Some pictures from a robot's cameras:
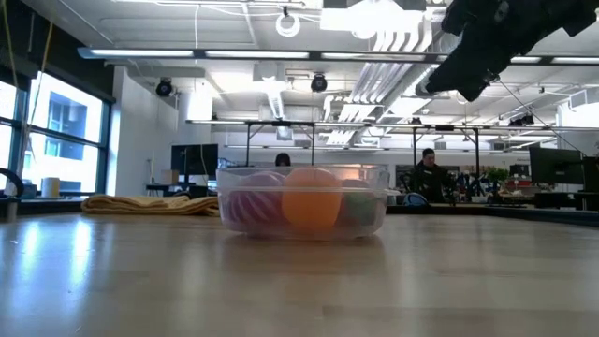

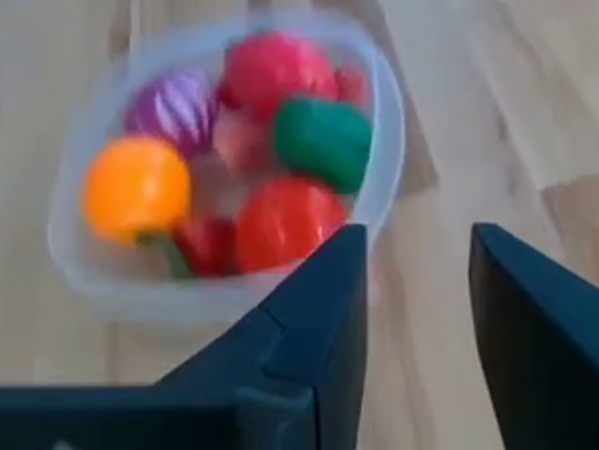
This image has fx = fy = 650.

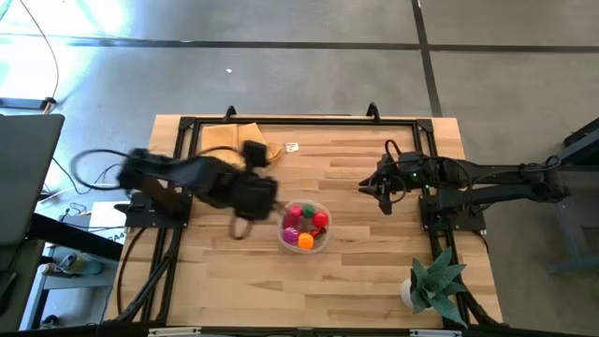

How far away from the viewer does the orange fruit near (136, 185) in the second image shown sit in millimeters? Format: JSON {"result_mm": 309}
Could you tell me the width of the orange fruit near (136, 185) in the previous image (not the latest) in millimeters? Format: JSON {"result_mm": 51}
